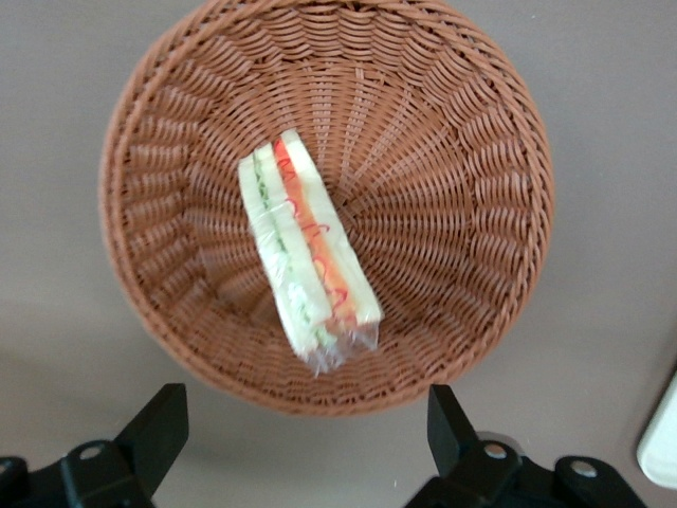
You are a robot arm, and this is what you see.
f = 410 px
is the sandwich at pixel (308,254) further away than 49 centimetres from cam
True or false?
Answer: false
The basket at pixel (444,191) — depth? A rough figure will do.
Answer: In camera coordinates, the basket at pixel (444,191) has a depth of 30 centimetres.
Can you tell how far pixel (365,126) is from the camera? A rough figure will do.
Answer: Pixel (365,126) has a depth from the camera of 29 centimetres.
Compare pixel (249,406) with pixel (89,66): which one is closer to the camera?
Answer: Between pixel (249,406) and pixel (89,66), the one more in the foreground is pixel (89,66).
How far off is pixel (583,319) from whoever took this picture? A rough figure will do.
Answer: Looking through the camera, pixel (583,319) is about 34 centimetres away.
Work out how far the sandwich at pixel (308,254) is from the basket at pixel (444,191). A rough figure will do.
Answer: distance from the sandwich at pixel (308,254) to the basket at pixel (444,191) is roughly 13 centimetres
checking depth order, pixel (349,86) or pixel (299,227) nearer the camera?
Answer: Of pixel (349,86) and pixel (299,227), the one in front from the camera's view is pixel (299,227).
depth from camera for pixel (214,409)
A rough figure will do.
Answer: The camera sees pixel (214,409) at a depth of 38 centimetres.
